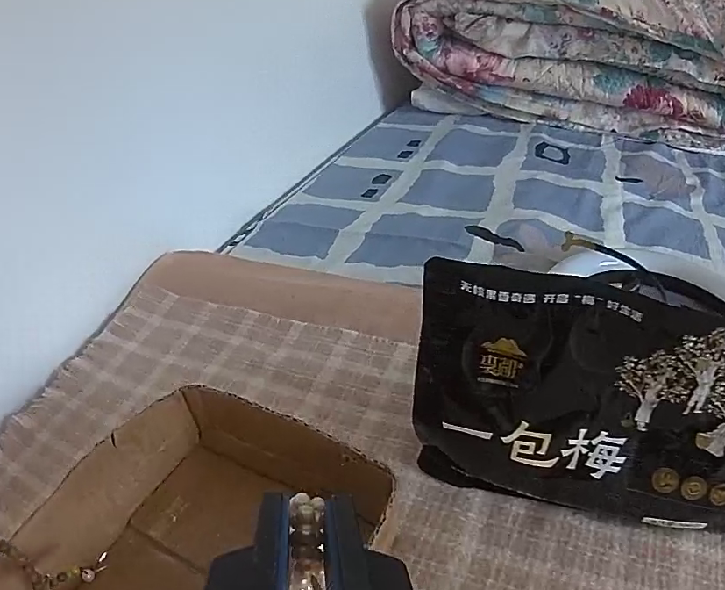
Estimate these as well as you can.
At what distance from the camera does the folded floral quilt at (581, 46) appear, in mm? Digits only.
845

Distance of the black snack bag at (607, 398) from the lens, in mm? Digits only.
271

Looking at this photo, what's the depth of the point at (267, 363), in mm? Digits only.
442

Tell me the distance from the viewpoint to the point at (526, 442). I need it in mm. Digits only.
291

